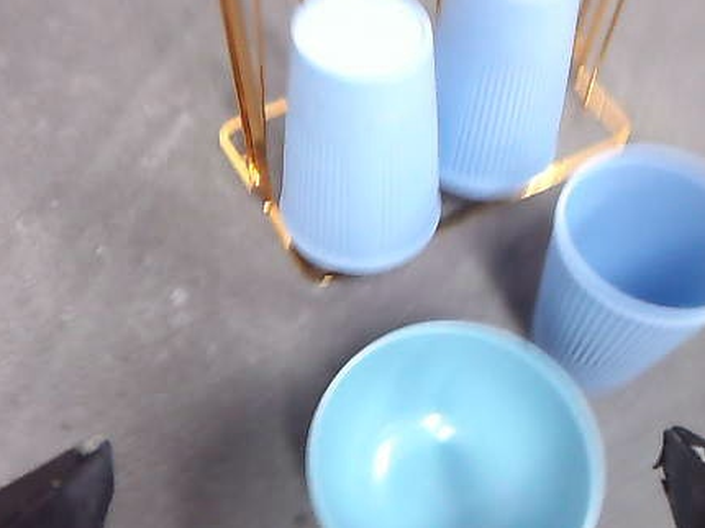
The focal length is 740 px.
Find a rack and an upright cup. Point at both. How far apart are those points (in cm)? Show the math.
Rack: pixel (246, 63), depth ≈ 35.2 cm
Upright cup: pixel (650, 263), depth ≈ 36.1 cm
Difference across the image ≈ 21.5 cm
Depth difference = 36.1 - 35.2 = 0.9 cm
Straight-line distance = √(difference across the image² + depth difference²) = √(21.5² + 0.9²) = 21.5 cm
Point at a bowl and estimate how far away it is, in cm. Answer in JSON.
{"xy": [453, 463], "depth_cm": 35.3}
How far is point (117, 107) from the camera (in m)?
0.47
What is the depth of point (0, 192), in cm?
43.0
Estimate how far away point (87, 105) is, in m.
0.47
